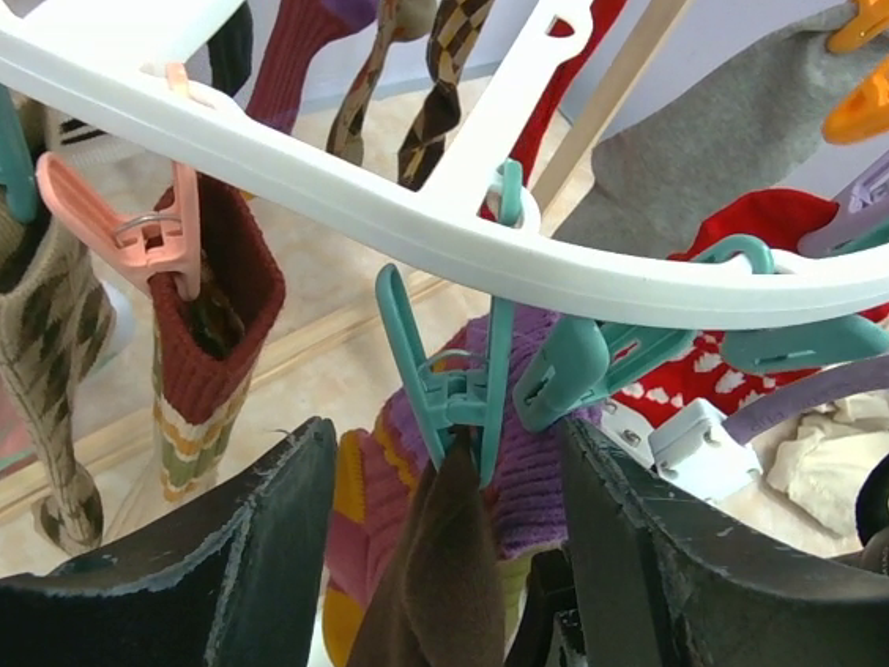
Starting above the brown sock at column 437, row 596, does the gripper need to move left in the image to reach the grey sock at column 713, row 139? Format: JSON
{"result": "no"}
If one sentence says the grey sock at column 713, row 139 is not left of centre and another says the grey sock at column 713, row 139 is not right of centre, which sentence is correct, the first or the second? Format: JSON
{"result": "the first"}
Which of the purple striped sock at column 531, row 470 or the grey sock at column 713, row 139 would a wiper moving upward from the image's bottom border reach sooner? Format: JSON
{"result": "the purple striped sock"}
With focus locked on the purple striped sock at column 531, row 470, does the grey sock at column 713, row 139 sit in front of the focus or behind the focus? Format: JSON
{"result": "behind the focus"}
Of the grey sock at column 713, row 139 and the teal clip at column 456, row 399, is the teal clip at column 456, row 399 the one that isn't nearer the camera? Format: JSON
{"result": "no"}
